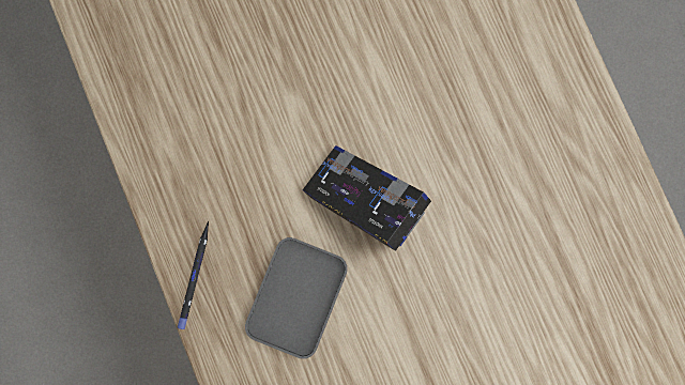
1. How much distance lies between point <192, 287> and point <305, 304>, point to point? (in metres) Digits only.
0.147
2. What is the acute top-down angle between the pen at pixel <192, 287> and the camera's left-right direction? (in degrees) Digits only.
77
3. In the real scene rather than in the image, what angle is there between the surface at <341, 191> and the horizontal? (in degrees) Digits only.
39
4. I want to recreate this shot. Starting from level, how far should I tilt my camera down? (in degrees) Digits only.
83
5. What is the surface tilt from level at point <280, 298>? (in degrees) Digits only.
0
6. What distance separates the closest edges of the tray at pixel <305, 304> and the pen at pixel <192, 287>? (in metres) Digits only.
0.074
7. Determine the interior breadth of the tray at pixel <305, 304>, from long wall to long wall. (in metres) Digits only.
0.091
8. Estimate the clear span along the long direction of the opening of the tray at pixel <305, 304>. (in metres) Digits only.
0.133
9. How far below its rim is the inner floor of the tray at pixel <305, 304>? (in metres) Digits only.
0.011
